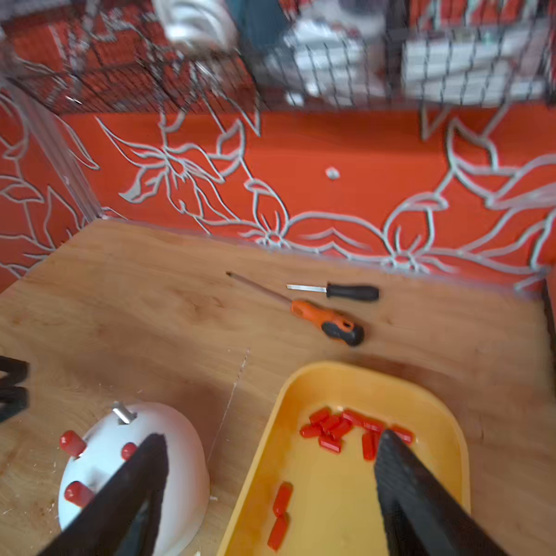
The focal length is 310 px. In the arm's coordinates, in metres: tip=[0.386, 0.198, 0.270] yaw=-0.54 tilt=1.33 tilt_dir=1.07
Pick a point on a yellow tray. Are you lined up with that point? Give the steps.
Yellow tray: pixel (332, 508)
Going straight down, the gripper lands: below the picture
Error right in the picture ≈ 0.017 m
Error up in the picture ≈ 0.049 m
Picture right, in the arm's axes = (cos(yaw), sin(yaw)) = (cos(-0.54), sin(-0.54)) = (0.858, -0.514)
Picture up, in the arm's axes = (-sin(yaw), cos(yaw)) = (0.514, 0.858)
Move = error right × picture right + error up × picture up = 0.017 × (0.858, -0.514) + 0.049 × (0.514, 0.858) = (0.040, 0.033) m
Goal = tip + move = (0.386, 0.198) + (0.040, 0.033) = (0.426, 0.231) m
Length of the move = √(0.040² + 0.033²) = 0.052 m
Lined up (within 0.02 m)? 0.052 ≥ 0.02, so no
